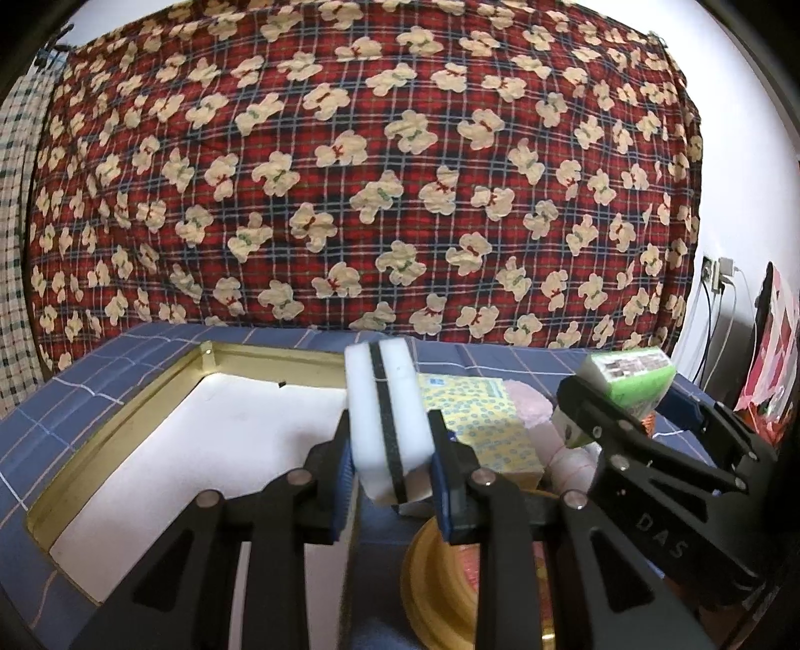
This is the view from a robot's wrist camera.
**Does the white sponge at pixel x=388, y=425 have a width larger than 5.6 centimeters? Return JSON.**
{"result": false}

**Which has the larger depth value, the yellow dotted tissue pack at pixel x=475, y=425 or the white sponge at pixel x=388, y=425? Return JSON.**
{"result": "yellow dotted tissue pack"}

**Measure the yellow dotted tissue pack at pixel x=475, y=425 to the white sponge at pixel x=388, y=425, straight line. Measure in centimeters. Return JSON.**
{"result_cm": 12.6}

